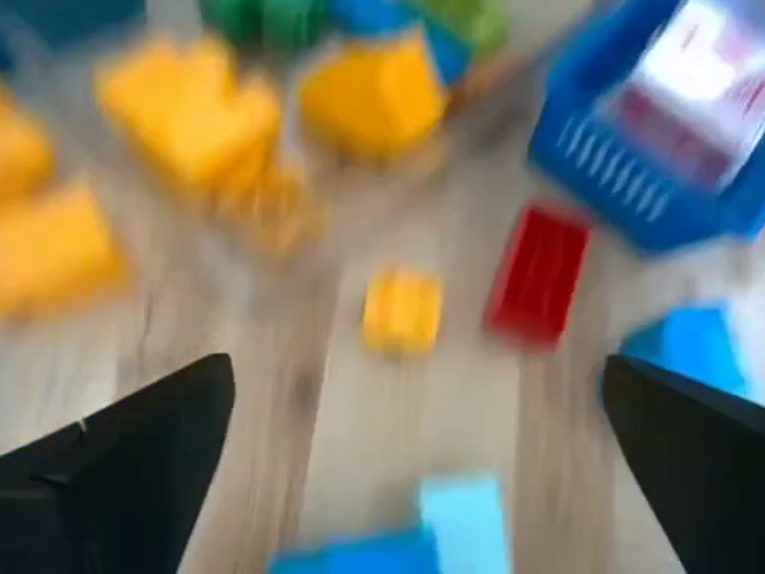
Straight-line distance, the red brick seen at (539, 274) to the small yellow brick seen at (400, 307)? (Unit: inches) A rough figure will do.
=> 3
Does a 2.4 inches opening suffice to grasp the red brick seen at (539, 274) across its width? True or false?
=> True
